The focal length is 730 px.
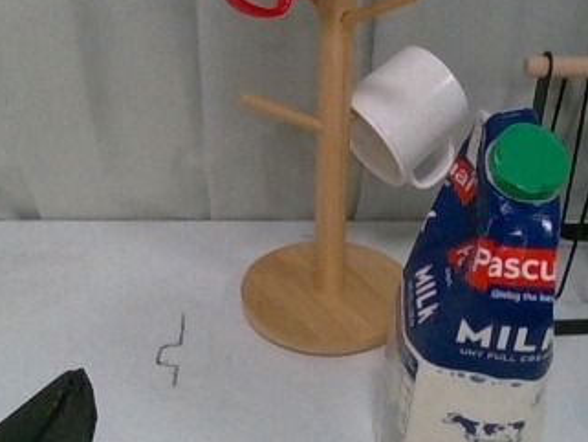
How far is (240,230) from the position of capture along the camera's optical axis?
0.622 m

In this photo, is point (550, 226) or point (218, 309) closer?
point (550, 226)

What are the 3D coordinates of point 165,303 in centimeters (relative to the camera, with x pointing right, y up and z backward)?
(-9.3, -6.0, -53.6)

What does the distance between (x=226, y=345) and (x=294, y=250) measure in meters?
0.105

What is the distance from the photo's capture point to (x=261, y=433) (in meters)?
0.431

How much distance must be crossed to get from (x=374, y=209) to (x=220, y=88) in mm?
176

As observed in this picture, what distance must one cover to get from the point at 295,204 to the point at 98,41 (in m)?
0.207

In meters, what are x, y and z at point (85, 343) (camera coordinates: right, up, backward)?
(-0.141, -0.083, -0.499)

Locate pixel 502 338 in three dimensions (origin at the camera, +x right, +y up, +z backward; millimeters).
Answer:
(86, -48, -298)

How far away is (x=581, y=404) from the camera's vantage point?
451 millimetres

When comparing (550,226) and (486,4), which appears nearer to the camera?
(550,226)

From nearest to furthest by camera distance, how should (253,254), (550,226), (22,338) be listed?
(550,226) → (22,338) → (253,254)

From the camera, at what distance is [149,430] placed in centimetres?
43.4

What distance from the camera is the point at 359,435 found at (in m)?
0.430

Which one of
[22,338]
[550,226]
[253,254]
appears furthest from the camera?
[253,254]

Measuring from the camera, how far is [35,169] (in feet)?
1.936

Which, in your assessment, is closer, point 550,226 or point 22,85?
point 550,226

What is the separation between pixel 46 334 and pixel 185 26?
0.236m

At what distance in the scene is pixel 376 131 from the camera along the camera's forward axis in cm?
45.8

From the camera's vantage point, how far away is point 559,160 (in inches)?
11.17

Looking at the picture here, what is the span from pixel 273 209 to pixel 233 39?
16.4 centimetres

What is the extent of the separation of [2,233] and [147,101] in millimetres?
177

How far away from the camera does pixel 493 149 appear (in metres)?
0.293
